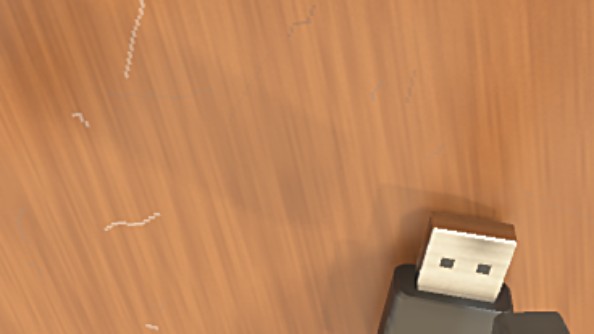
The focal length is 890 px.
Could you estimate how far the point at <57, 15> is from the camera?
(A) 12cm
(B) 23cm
A
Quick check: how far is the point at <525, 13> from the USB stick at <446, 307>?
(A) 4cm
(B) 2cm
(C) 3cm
A
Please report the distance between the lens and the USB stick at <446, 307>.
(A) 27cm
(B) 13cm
B
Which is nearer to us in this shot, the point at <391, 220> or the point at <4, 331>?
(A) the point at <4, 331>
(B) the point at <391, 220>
B
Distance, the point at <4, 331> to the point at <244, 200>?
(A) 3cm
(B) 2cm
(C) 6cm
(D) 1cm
C
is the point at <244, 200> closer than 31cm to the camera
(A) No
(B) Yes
B
